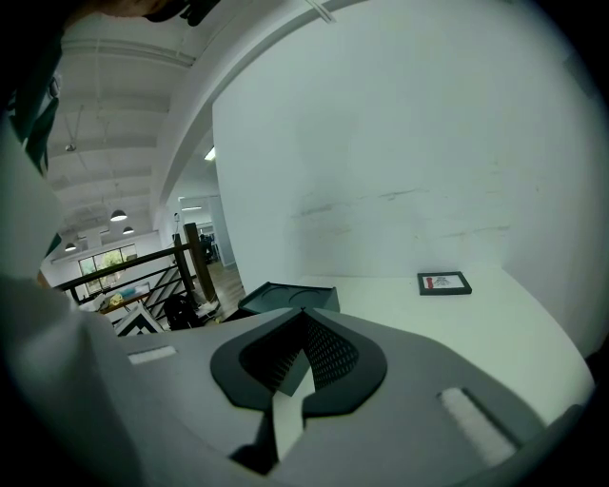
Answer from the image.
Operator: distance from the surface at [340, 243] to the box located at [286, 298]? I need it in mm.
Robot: ~286 millimetres
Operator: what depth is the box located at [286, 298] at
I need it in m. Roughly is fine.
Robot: ~0.37 metres
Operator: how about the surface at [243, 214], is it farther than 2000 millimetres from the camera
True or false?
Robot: false
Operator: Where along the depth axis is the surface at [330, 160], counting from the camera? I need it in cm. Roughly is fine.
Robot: ~48 centimetres
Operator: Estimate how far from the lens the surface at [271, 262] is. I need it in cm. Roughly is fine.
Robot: ~76 centimetres
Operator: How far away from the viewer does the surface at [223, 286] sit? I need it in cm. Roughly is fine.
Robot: ~265 centimetres
